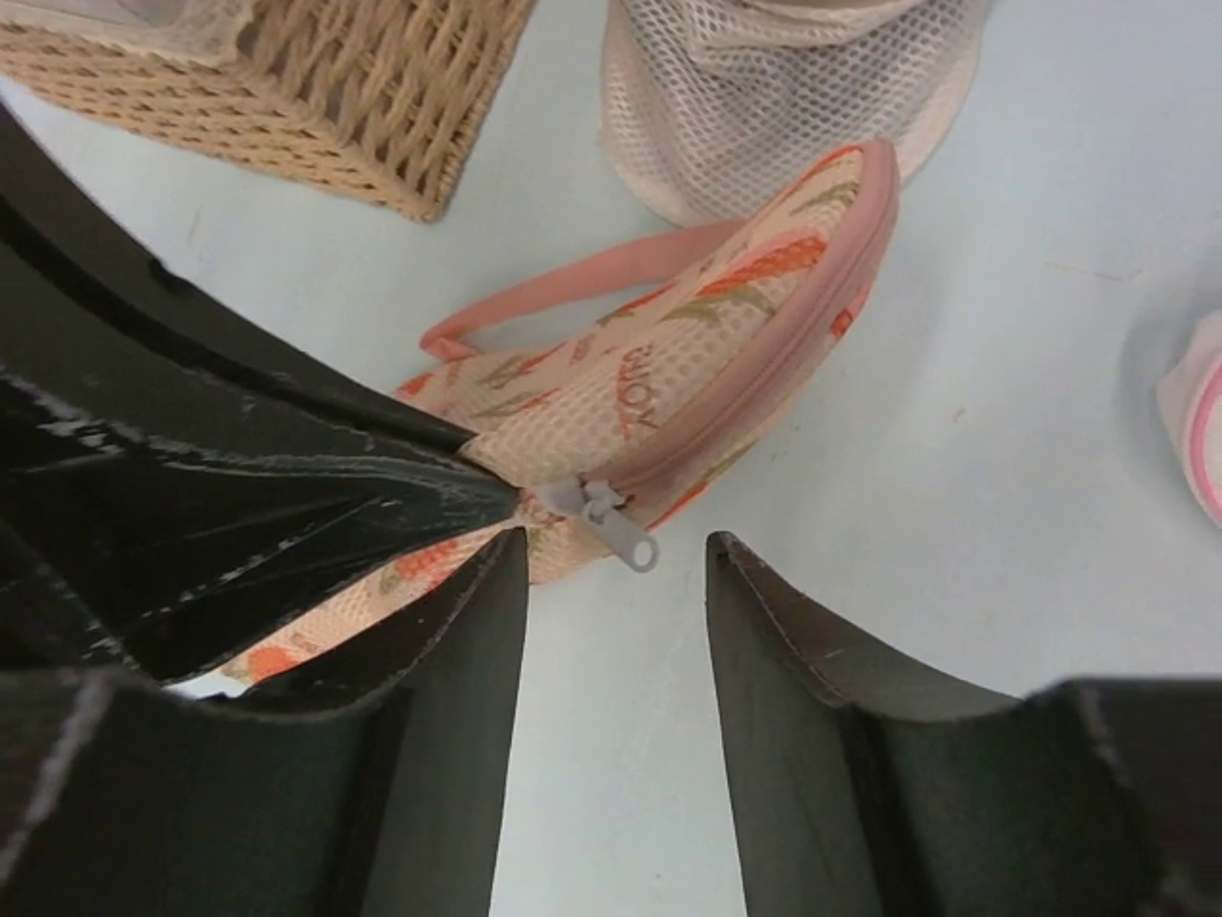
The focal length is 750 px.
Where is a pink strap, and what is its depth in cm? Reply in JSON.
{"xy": [652, 258], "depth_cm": 34.8}
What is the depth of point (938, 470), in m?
0.299
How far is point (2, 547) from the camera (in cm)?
9.8
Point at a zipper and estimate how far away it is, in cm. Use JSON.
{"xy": [739, 396], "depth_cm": 13.9}
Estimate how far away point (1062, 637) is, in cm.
27.7
